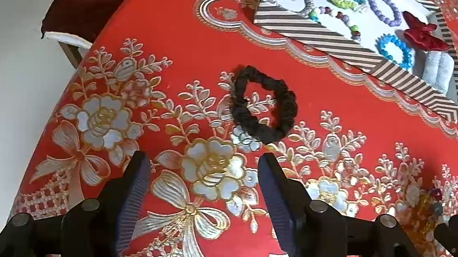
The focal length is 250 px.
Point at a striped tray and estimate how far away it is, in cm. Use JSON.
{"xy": [294, 25], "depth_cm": 23.2}
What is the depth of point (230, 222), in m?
0.18
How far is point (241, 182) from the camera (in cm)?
18.9
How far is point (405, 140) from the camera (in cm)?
21.0
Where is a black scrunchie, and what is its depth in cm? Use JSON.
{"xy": [267, 134], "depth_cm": 19.5}
